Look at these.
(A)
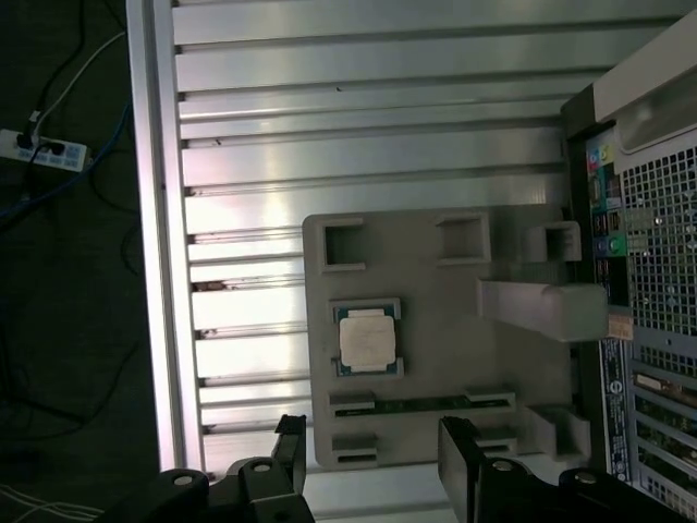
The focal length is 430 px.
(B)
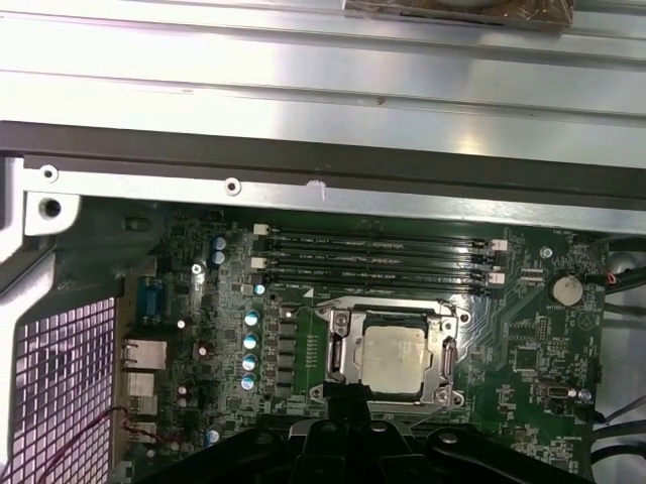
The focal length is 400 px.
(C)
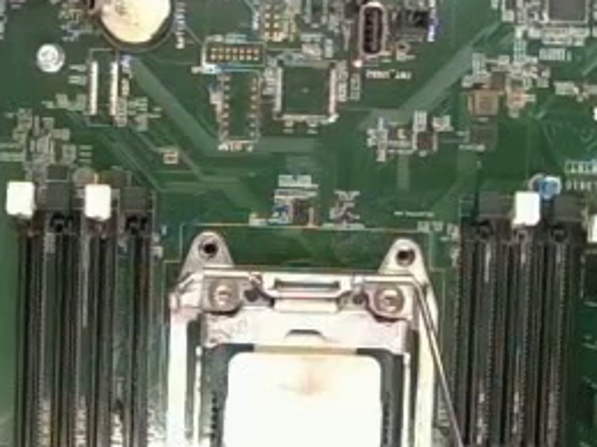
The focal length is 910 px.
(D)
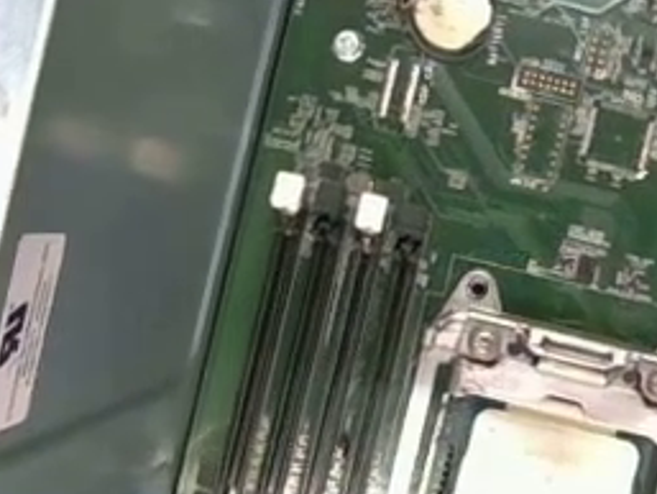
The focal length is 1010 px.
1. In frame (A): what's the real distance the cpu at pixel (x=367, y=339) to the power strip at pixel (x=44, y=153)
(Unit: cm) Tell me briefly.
Best guess: 119.9 centimetres.
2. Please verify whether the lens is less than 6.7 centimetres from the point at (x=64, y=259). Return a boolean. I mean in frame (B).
false
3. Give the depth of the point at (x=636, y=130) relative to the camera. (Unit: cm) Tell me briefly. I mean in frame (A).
Close to 29.1 centimetres.
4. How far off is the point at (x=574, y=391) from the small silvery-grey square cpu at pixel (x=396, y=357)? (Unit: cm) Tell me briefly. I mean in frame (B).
Close to 12.1 centimetres.
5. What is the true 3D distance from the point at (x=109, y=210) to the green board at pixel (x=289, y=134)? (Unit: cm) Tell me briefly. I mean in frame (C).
Estimated: 5.7 centimetres.
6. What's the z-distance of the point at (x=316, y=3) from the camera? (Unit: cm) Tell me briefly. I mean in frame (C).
Looks like 26.4 centimetres.
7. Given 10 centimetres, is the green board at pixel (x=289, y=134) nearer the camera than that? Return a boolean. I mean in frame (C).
false
